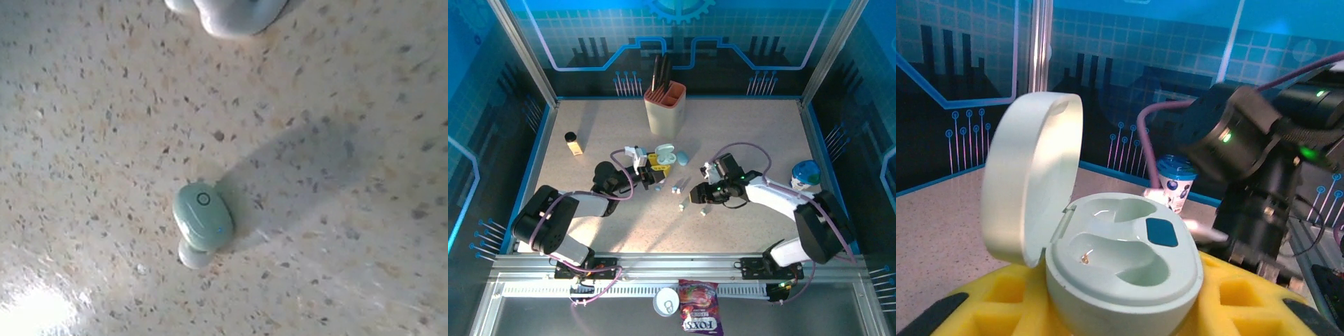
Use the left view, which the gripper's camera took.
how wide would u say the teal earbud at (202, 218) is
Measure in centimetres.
approximately 1.6 centimetres
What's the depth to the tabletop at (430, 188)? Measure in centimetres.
approximately 12.0 centimetres
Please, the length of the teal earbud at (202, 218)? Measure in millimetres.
approximately 26 millimetres
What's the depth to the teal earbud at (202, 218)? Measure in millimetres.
approximately 150 millimetres
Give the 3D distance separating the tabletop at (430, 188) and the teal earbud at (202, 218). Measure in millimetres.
approximately 63 millimetres
